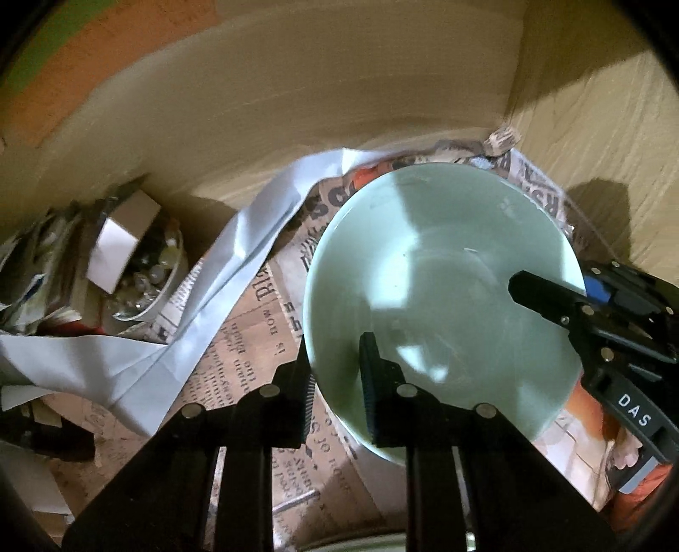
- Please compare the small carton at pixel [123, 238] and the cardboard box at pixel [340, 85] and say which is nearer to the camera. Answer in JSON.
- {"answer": "small carton"}
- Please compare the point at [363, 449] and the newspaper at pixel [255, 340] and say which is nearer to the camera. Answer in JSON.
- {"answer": "point at [363, 449]"}
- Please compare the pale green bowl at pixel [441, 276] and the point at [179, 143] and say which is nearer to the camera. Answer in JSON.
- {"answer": "pale green bowl at pixel [441, 276]"}
